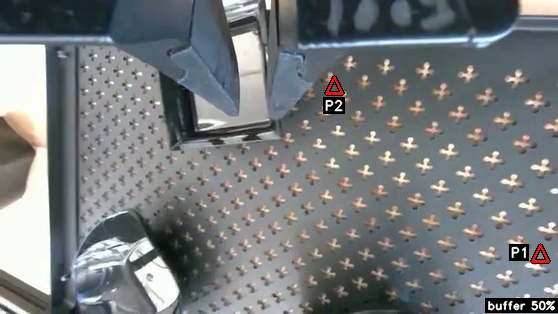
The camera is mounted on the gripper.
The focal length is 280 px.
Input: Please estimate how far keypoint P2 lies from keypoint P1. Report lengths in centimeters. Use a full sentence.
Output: Keypoint P1 lies at a distance from keypoint P2 of about 10.8 cm.
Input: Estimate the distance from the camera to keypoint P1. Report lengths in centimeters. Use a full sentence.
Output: The picture puts keypoint P1 at a depth of 11.1 cm.
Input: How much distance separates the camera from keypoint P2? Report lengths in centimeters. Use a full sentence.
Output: The estimated depth of keypoint P2 from the camera is 13.2 cm.
